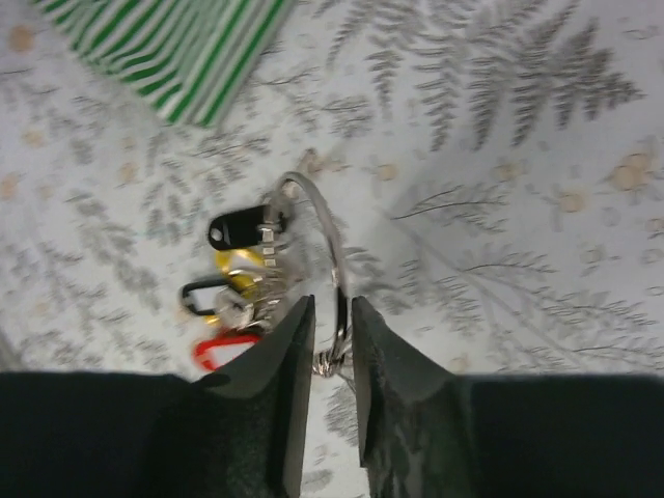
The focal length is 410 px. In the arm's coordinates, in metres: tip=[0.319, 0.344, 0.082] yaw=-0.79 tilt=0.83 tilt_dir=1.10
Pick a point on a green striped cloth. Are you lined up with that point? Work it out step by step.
Green striped cloth: at (185, 54)
Going straight down, the gripper lands at: (379, 276)
Offset right in the picture ~ -0.102 m
Offset up in the picture ~ 0.118 m
Picture right, in the arm's axes = (cos(yaw), sin(yaw)) = (cos(-0.79), sin(-0.79)) = (0.704, -0.710)
Picture up, in the arm's axes = (-sin(yaw), cos(yaw)) = (0.710, 0.704)
Move = offset right * picture right + offset up * picture up = -0.102 * (0.704, -0.710) + 0.118 * (0.710, 0.704) = (0.012, 0.155) m
Target = tip + move = (0.319, 0.344) + (0.012, 0.155) = (0.331, 0.499) m
Distance to move = sqrt(0.012**2 + 0.155**2) = 0.155 m
Lined up (within 0.02 m)? 0.155 >= 0.02, so no
